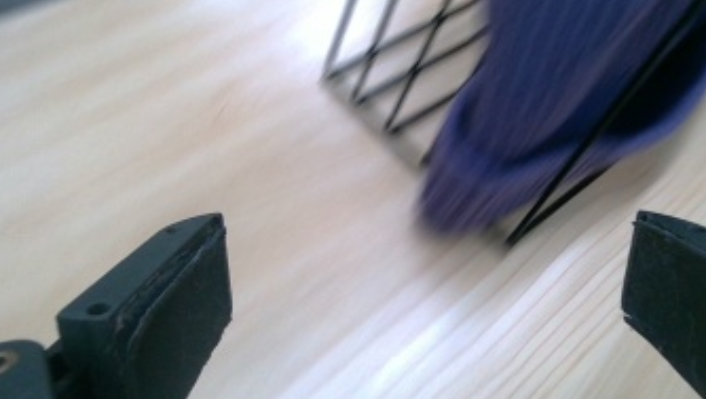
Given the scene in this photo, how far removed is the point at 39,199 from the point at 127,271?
0.220 meters

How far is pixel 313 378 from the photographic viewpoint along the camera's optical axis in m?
0.194

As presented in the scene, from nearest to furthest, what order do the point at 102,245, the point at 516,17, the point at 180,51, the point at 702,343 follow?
the point at 702,343 < the point at 516,17 < the point at 102,245 < the point at 180,51

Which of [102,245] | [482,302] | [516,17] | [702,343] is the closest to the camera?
[702,343]

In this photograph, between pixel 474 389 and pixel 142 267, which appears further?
pixel 474 389

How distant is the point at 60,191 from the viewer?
0.251 meters

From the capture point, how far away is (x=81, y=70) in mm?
305

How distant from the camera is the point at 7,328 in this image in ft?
0.686

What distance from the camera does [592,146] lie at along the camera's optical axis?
0.198m

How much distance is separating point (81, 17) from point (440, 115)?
268mm

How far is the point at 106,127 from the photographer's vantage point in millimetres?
276

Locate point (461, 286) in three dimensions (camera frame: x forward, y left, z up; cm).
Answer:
(21.5, -5.2, -4.1)

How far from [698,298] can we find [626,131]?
0.510ft

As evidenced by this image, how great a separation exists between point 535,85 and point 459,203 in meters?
0.063

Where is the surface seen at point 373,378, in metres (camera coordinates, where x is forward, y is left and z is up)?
(0.193, -0.009, -0.077)

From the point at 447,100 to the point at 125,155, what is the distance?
0.191 meters

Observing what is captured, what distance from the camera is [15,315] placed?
0.213m

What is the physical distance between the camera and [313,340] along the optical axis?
20.3cm

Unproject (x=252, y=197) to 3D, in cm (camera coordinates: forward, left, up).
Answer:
(24.6, 5.3, 0.1)

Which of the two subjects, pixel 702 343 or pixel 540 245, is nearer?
pixel 702 343

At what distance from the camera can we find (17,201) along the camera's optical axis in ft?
0.813

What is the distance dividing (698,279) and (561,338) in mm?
141

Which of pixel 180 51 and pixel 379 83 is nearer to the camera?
pixel 379 83
